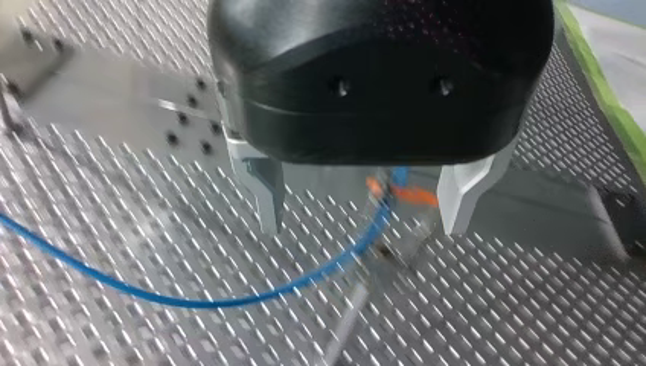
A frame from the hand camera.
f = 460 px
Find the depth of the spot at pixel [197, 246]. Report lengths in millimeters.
347 mm, roughly.
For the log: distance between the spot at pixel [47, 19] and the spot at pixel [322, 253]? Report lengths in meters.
Around 0.395 m.
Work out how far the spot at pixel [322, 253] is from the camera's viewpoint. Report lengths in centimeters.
37.2 cm or so.
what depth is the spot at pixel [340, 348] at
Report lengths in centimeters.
Somewhere near 28.6 cm.
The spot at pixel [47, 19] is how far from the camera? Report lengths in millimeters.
Its depth is about 494 mm.
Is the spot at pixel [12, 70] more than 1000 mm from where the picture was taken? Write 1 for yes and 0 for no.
0
